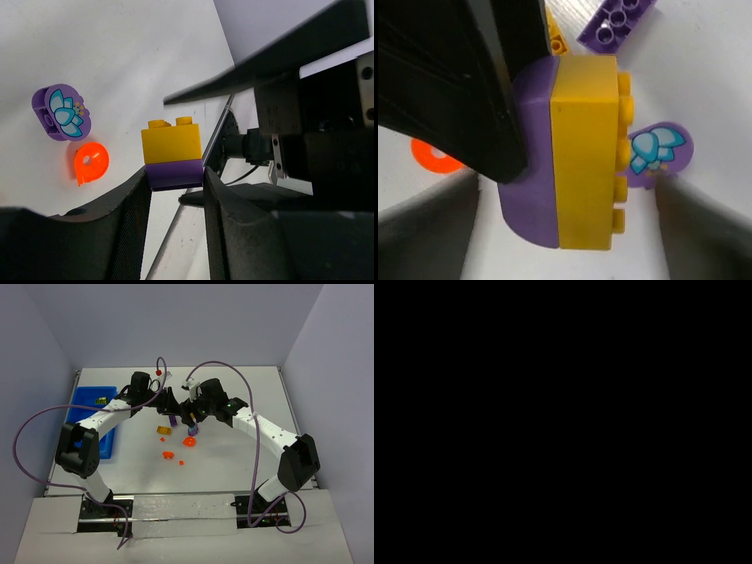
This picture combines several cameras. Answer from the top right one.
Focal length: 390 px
Operator: Distance between end-effector fingertips and the purple plate at 619,14? Reply in plain English.
Robot: About 0.182 metres straight-line.
